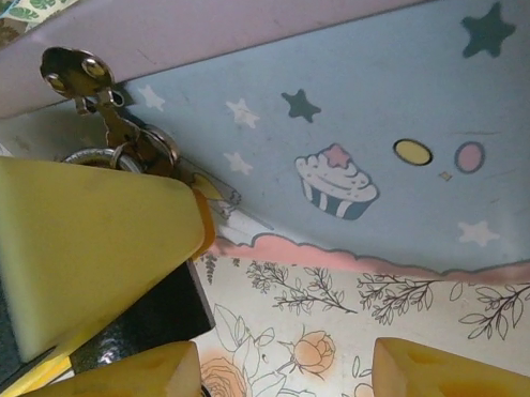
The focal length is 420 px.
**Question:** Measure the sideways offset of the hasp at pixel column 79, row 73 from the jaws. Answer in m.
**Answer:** That's 0.043 m left.

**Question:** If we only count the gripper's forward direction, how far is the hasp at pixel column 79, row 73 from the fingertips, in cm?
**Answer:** Approx. 2.1 cm.

